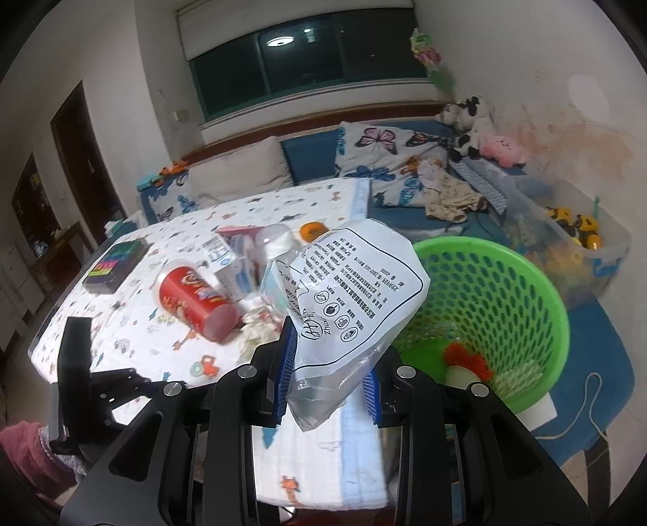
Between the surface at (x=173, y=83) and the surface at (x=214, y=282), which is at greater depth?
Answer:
The surface at (x=173, y=83)
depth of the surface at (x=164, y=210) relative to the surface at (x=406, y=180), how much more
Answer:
0.313 metres
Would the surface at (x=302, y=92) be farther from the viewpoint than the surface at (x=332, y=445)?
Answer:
Yes
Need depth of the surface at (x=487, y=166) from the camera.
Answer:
0.891 metres
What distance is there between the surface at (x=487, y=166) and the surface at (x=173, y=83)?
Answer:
2.315 metres
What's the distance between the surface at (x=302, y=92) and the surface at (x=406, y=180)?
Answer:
1.293 metres
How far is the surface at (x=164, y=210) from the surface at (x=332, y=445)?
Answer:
1.722 metres
